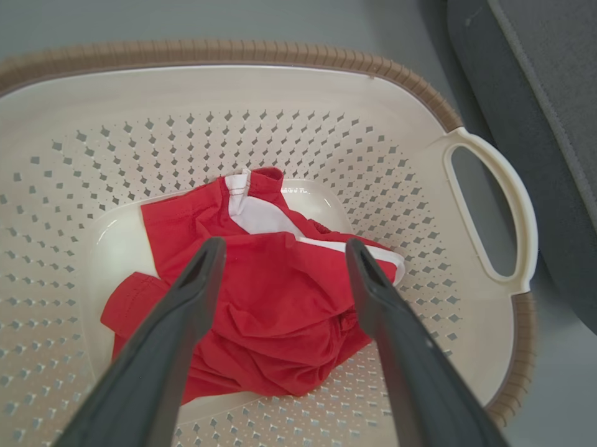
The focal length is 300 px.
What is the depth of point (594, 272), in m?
0.292
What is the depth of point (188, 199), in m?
0.268
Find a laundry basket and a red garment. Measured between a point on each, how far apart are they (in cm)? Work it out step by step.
Laundry basket: pixel (83, 131), depth ≈ 18.0 cm
Red garment: pixel (284, 334), depth ≈ 22.2 cm
Gap in the image plane ≈ 18.4 cm
Depth gap = 22.2 − 18.0 = 4.2 cm
Straight-line distance = √(gap in the image plane² + depth gap²) = √(18.4² + 4.2²) = 18.9 cm
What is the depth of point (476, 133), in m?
0.397
